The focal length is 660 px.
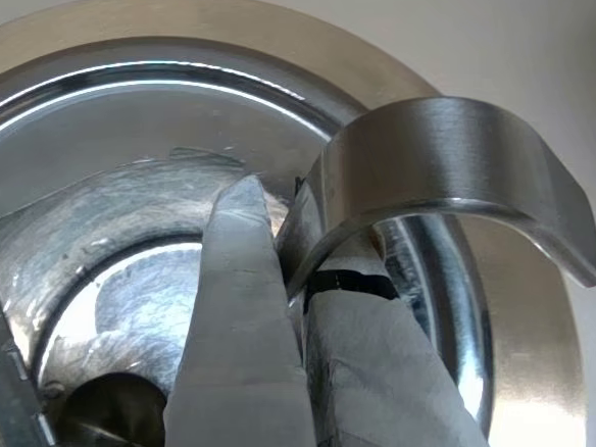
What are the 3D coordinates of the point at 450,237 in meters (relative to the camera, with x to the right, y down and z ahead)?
(0.057, 0.005, 0.258)

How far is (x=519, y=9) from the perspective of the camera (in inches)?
11.64

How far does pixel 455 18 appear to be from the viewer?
0.29 metres

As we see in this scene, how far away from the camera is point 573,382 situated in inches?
9.72

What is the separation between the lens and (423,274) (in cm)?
25.0

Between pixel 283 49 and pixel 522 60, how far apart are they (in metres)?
0.10

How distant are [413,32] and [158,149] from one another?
0.397 feet

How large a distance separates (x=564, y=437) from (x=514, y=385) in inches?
0.98

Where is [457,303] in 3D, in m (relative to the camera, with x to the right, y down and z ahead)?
(0.058, 0.030, 0.249)

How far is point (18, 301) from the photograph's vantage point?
230 mm

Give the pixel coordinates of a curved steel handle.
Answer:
(454, 156)

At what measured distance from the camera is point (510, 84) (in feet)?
0.93

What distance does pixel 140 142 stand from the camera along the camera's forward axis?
0.26m

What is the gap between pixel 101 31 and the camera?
0.27 meters

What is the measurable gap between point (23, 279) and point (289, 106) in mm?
122
